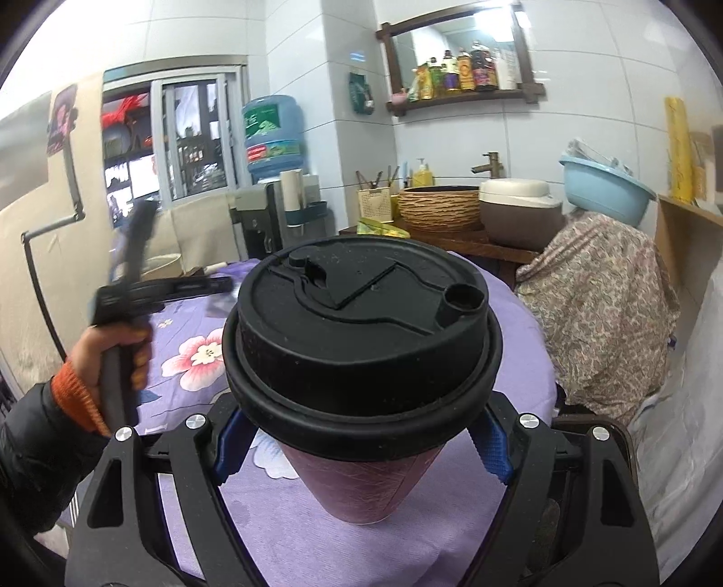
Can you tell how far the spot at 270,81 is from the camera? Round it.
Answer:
Looks like 1.15 m.
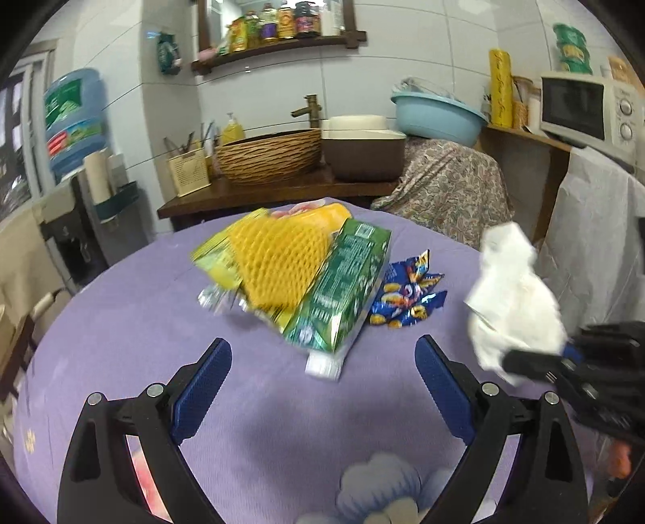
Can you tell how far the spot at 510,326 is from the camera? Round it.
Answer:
Looks like 0.12 m.
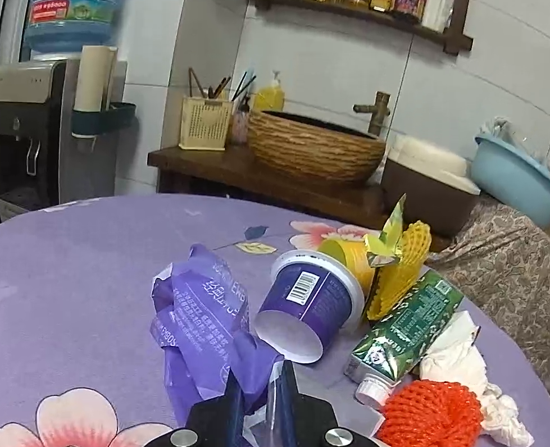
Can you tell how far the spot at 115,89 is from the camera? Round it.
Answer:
Looks like 0.88 m.
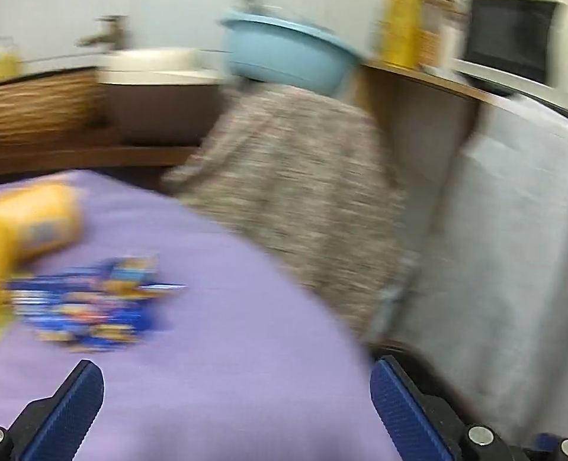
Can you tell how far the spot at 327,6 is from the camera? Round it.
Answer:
Looks like 1.00 m.
